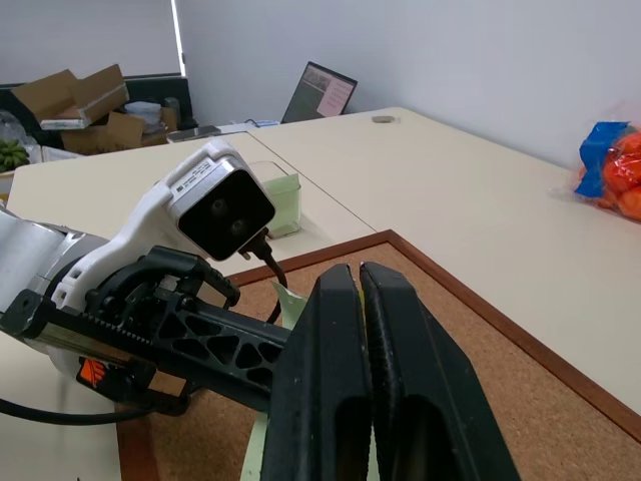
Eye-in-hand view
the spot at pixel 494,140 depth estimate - 30.1 inches
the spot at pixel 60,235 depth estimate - 7.8 inches
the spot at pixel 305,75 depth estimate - 48.2 inches
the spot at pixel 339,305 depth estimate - 2.8 inches
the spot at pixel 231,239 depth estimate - 7.6 inches
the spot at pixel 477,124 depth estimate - 31.0 inches
